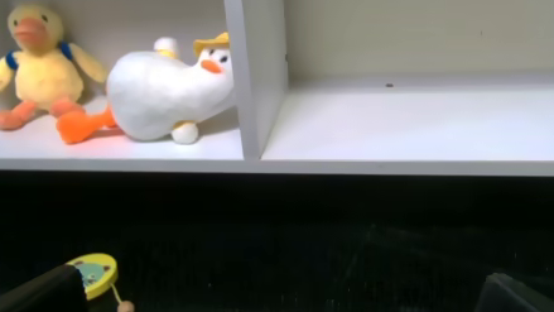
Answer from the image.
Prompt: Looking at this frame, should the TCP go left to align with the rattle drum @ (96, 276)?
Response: Yes.

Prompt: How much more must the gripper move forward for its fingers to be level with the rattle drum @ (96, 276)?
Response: I'd say 16.5 cm.

